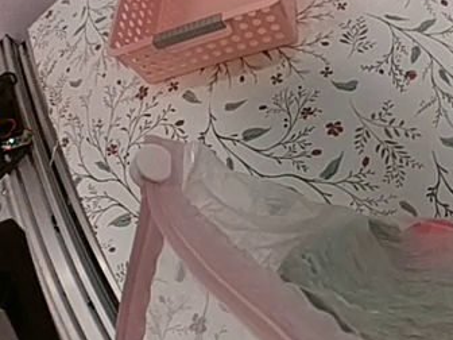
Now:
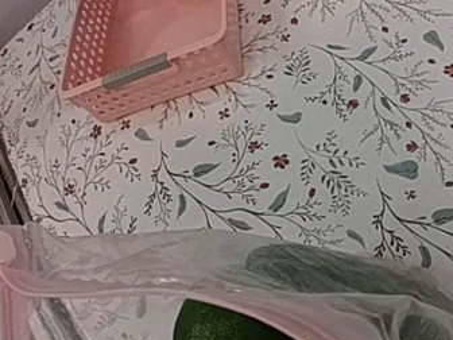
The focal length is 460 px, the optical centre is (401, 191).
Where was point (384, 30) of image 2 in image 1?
[444, 3]
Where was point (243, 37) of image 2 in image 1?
[298, 3]
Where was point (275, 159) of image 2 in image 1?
[329, 126]
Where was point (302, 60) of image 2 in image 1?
[359, 28]
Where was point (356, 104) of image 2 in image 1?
[414, 75]
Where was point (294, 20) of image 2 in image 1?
out of view
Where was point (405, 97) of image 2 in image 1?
out of view
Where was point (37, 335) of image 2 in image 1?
[69, 295]
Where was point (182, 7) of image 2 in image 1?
out of view
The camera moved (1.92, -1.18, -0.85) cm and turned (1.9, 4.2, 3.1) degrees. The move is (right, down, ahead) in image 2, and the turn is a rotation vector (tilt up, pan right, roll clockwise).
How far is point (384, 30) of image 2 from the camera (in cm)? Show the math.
Match in image 1: (444, 3)
Lens distortion: too large to triangulate
Depth: about 49.8 cm
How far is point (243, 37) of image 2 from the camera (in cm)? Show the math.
Match in image 1: (298, 3)
Lens distortion: too large to triangulate
Depth: about 50.6 cm
